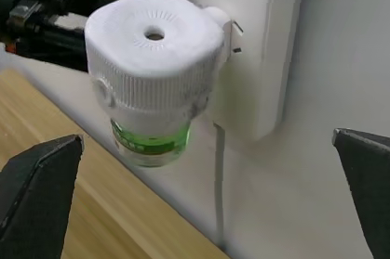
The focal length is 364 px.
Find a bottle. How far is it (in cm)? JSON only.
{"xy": [151, 141], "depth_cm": 17.4}
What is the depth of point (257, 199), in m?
0.32
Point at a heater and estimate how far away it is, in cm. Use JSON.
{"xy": [154, 56], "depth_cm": 14.1}
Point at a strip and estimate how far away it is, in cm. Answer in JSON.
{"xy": [272, 6], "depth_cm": 16.8}
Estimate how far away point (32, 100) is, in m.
0.56
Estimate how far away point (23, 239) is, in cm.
6.6
